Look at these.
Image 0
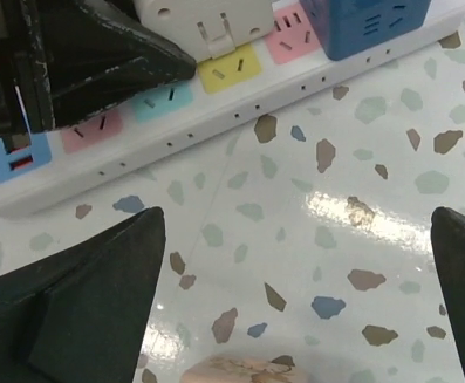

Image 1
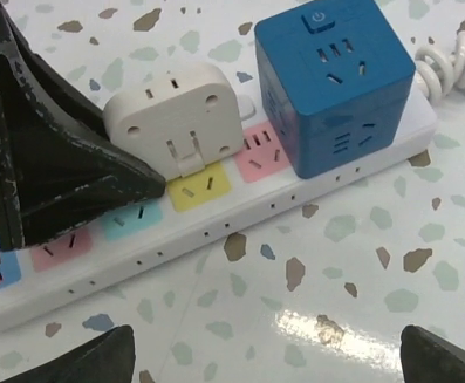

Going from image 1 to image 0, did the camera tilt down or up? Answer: down
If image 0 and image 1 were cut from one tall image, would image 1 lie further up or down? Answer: up
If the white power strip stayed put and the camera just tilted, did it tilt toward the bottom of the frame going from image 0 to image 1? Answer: no
